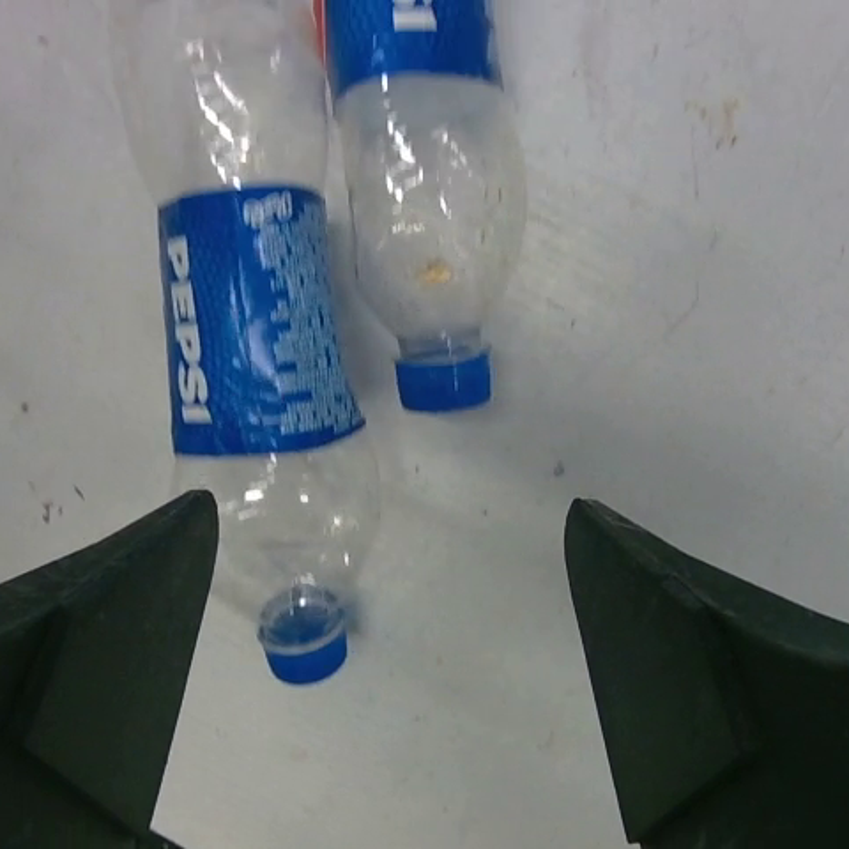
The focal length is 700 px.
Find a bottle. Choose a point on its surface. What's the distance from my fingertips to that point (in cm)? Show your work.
Where the fingertips would meet: pixel (391, 510), depth ≈ 14.9 cm
Bottle: pixel (218, 78), depth ≈ 19.9 cm
Ahead = object depth − fingertip depth = 19.9 − 14.9 = 5.0 cm
Right of the fingertips ≈ -5.1 cm
Down from the fingertips ≈ -11.8 cm
Total distance = √(ahead² + right² + down²) = √(5.0² + (-5.1)² + (-11.8)²) = 13.8 cm
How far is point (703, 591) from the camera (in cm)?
9.2
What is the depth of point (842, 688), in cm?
5.6
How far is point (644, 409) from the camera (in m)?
0.24
